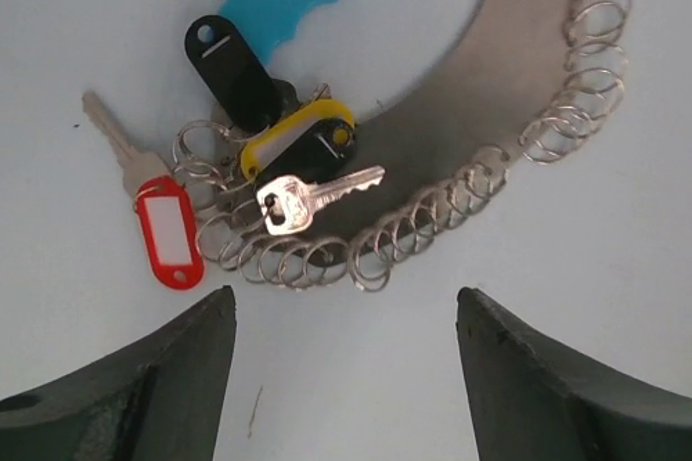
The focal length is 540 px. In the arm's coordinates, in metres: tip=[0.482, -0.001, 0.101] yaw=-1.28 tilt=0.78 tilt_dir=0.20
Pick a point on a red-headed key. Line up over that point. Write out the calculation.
Red-headed key: at (162, 206)
Going straight down, the gripper lands at: (331, 260)
Error right in the picture ~ -0.066 m
Error up in the picture ~ 0.025 m
Picture right, in the arm's axes = (cos(yaw), sin(yaw)) = (cos(-1.28), sin(-1.28)) = (0.287, -0.958)
Picture up, in the arm's axes = (-sin(yaw), cos(yaw)) = (0.958, 0.287)
Move = error right * picture right + error up * picture up = -0.066 * (0.287, -0.958) + 0.025 * (0.958, 0.287) = (0.005, 0.070) m
Target = tip + move = (0.482, -0.001) + (0.005, 0.070) = (0.487, 0.069) m
Distance to move = sqrt(0.005**2 + 0.070**2) = 0.070 m
Lined up before the move (within 0.02 m)? 0.070 >= 0.02, so no
